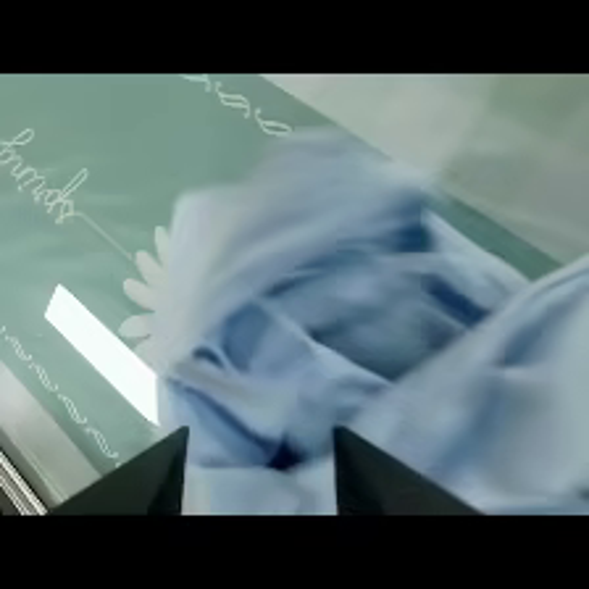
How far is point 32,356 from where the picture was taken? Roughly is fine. 47 centimetres
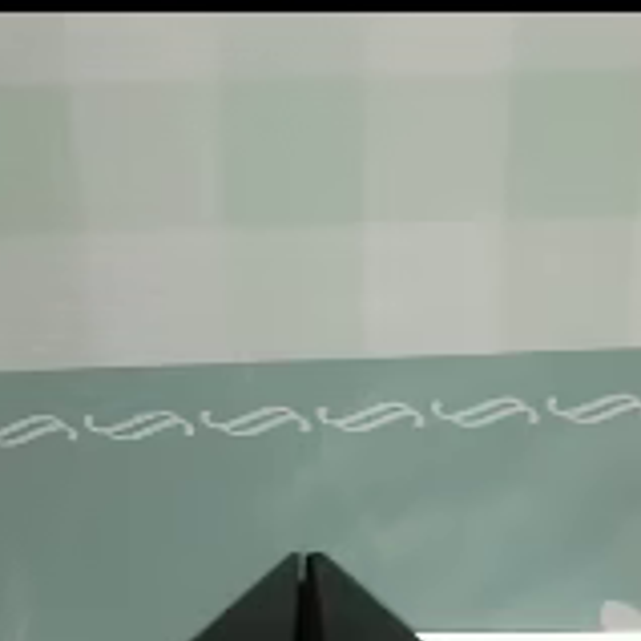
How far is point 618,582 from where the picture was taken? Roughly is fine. 31 centimetres
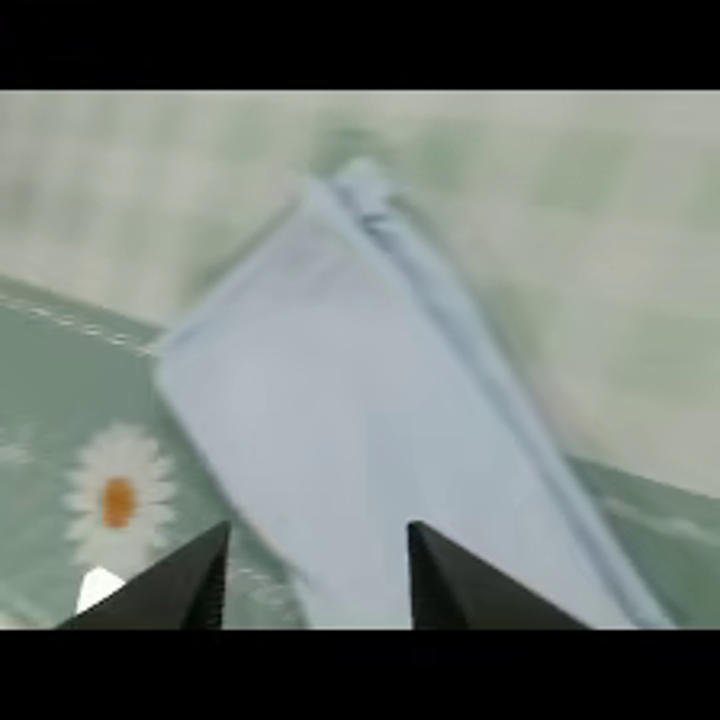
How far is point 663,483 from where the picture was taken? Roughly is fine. 36 centimetres
